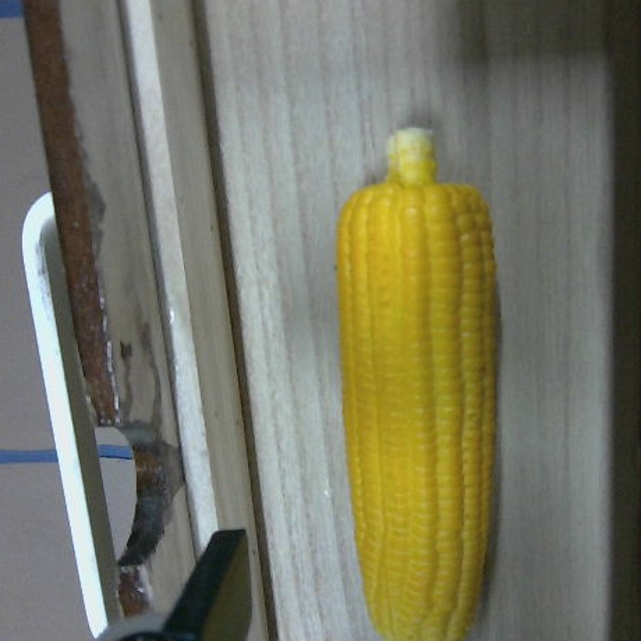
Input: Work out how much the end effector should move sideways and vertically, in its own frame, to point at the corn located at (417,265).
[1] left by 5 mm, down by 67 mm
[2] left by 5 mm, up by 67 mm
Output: 2
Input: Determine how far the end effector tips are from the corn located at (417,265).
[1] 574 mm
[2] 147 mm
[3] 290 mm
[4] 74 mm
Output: 4
